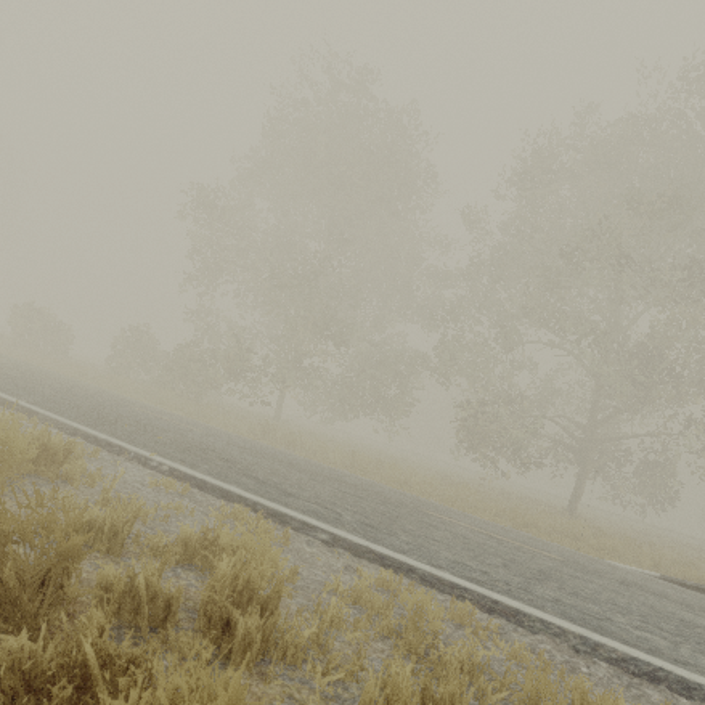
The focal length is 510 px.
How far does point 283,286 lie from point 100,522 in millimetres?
17990

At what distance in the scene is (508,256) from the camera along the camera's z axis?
75.1ft

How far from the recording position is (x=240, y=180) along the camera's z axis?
2642 centimetres

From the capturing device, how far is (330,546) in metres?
5.53

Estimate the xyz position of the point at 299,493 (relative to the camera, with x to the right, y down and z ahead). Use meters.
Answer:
(-0.76, 1.99, 7.22)

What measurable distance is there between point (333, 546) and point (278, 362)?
18108mm

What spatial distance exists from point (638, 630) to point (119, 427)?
7599 millimetres

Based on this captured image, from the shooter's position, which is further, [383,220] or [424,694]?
[383,220]

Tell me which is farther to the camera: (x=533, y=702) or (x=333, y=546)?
(x=333, y=546)

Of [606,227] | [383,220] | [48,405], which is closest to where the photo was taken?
[48,405]

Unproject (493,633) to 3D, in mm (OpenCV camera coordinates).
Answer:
(1113, 2228, 4137)

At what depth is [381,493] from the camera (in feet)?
31.7

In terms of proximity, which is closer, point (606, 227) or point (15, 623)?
point (15, 623)

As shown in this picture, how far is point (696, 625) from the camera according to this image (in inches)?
242

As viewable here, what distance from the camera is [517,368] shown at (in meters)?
23.5

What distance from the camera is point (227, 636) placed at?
2771 millimetres

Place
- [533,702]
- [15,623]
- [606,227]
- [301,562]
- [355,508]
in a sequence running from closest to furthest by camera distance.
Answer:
[15,623] → [533,702] → [301,562] → [355,508] → [606,227]

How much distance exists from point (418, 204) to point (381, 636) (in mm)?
23179

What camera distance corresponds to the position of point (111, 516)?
3.53 metres

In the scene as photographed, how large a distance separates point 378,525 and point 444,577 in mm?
1494

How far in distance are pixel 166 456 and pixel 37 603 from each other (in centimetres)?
507

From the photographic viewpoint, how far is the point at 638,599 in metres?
6.65

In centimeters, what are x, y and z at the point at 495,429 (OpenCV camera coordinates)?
(560, 304, 2053)
